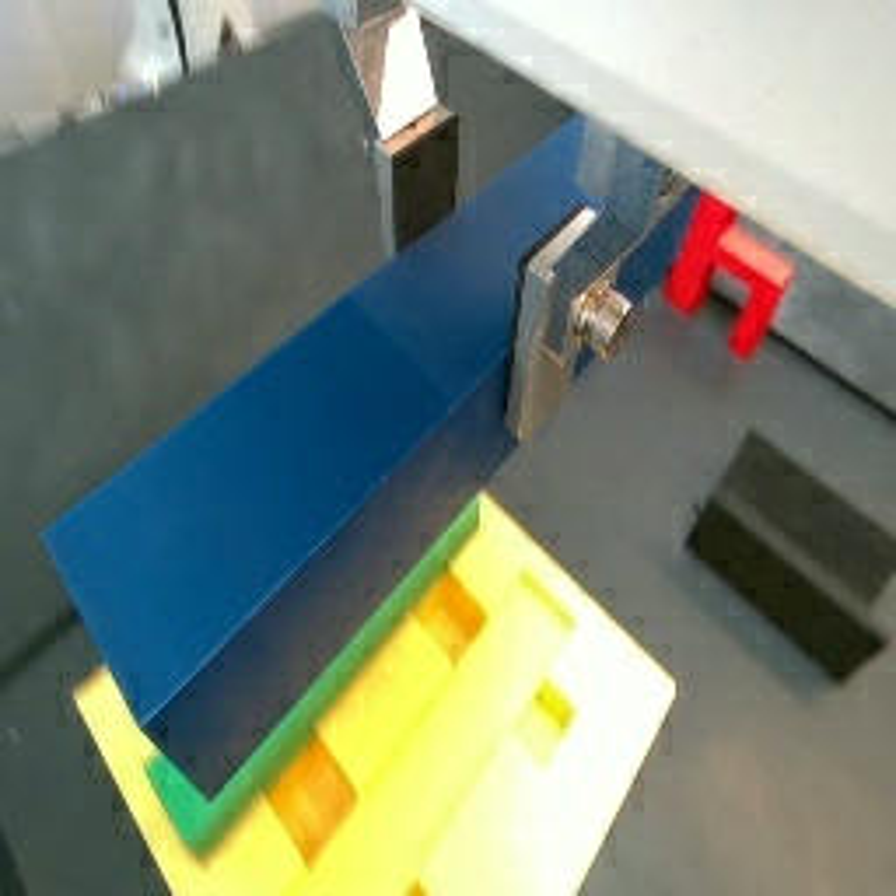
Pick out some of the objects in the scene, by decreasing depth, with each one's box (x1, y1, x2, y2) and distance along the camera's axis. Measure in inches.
1. red plastic block: [665, 192, 794, 357]; 19.6 in
2. black block: [686, 434, 896, 679]; 16.0 in
3. yellow plastic board: [77, 497, 676, 896]; 11.5 in
4. green plastic block: [147, 497, 480, 854]; 9.3 in

